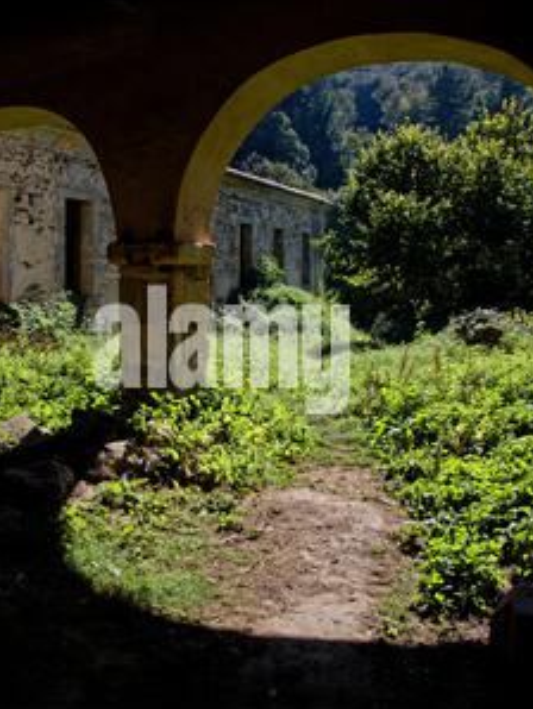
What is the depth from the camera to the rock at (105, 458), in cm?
551.2
